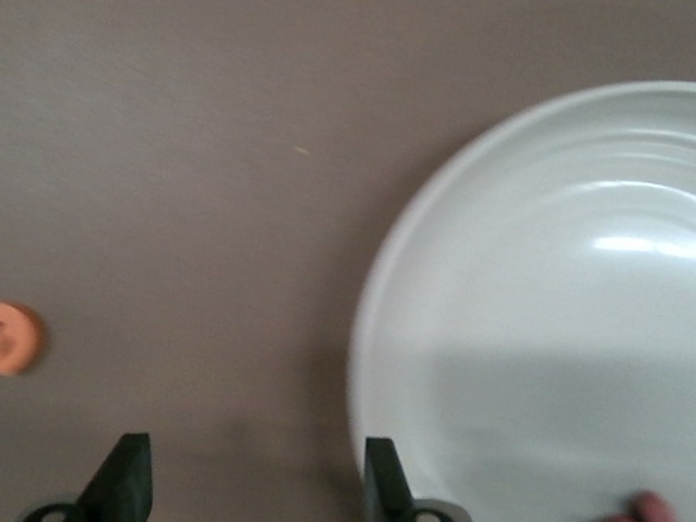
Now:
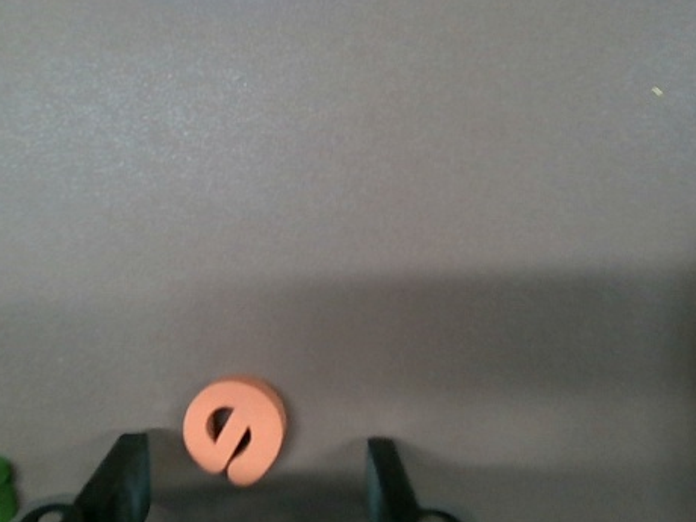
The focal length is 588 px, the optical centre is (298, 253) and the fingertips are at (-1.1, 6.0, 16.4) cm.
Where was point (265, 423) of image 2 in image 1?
[23, 336]
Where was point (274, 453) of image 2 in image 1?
[26, 357]
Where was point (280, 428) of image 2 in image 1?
[32, 341]
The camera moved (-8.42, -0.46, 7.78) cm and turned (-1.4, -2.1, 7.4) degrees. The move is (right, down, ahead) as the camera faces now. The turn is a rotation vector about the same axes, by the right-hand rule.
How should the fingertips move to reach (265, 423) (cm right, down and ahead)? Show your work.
In image 1: (23, 336)
Lens distortion: small
With the camera's turn undone = (23, 336) rotated by (1.4, 2.1, -7.4) degrees = (61, 353)
Shift in x = 61 - 265 = -204 px
Pixels from centre = 61 - 298 = -237 px
Depth = (focal length * move right - pixels from centre * move ahead) / shift = (588 * (-8.42) - (-237) * 7.78) / (-204) = (-4950.96 - (-1843.86)) / (-204) = -3107.1 / (-204) = 15.2 cm
Right of the camera = (x - centre x) * depth / focal length = (265 - 298) * 15.2 / 588 = -0.9 cm
Down from the camera = (y - centre y) * depth / focal length = (423 - 253) * 15.2 / 588 = 4.4 cm
From the fingertips = (right, down, depth) - fingertips = (-0.9, 4.4, 15.2) - (-1.1, 6.0, 16.4) = (0.2, -1.6, -1.2) cm
If I closed now, would that point be between the fingertips? maybe
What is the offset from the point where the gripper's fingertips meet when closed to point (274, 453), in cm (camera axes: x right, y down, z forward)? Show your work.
In image 1: (26, 357)
Lens distortion: small
With the camera's turn undone = (26, 357) rotated by (1.4, 2.1, -7.4) degrees = (67, 373)
Shift in x = 67 - 274 = -207 px
Pixels from centre = 67 - 298 = -231 px
Depth = (focal length * move right - pixels from centre * move ahead) / shift = (588 * (-8.42) - (-231) * 7.78) / (-207) = (-4950.96 - (-1797.18)) / (-207) = -3153.78 / (-207) = 15.2 cm
Right of the camera = (x - centre x) * depth / focal length = (274 - 298) * 15.2 / 588 = -0.6 cm
Down from the camera = (y - centre y) * depth / focal length = (453 - 253) * 15.2 / 588 = 5.2 cm
From the fingertips = (right, down, depth) - fingertips = (-0.6, 5.2, 15.2) - (-1.1, 6.0, 16.4) = (0.5, -0.8, -1.2) cm
If I closed now, would that point be between the fingertips? yes
